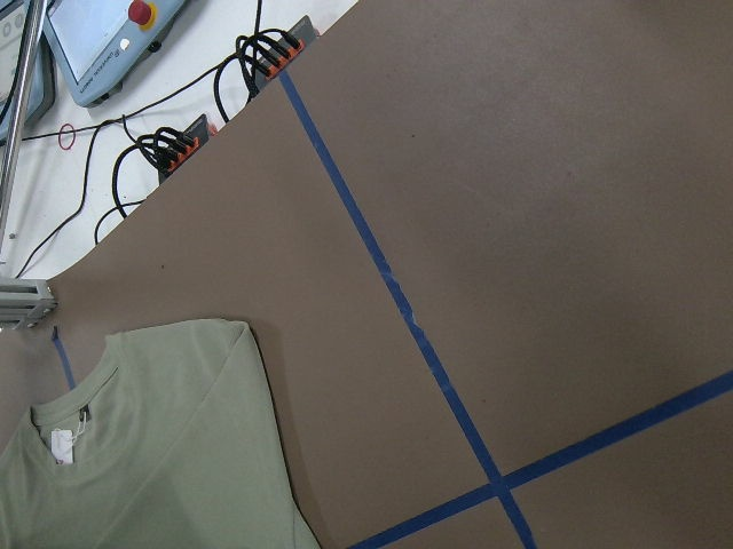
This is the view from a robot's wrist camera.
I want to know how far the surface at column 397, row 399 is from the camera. Looks like 421 mm.
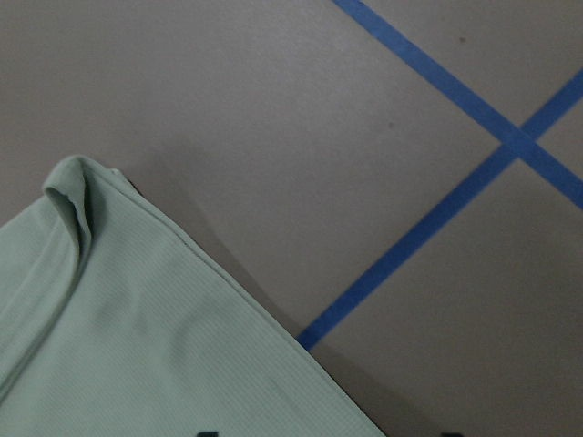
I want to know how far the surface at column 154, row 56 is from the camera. Looks like 277 mm.
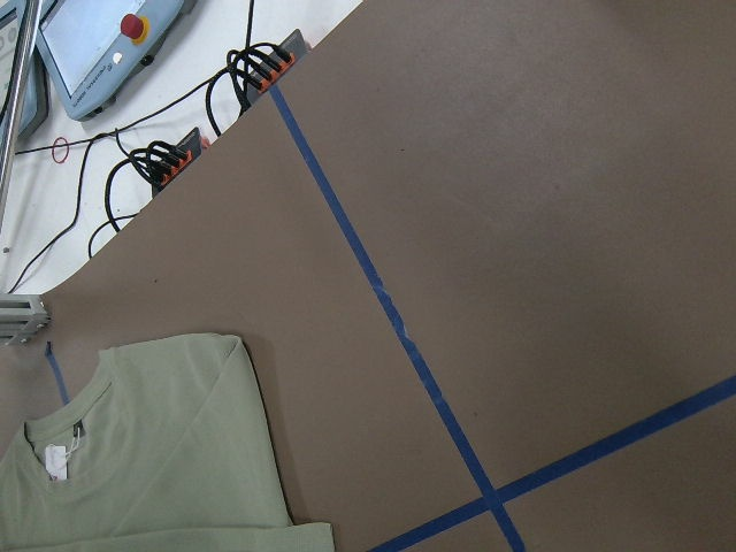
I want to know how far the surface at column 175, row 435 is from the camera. Looks like 520 mm.
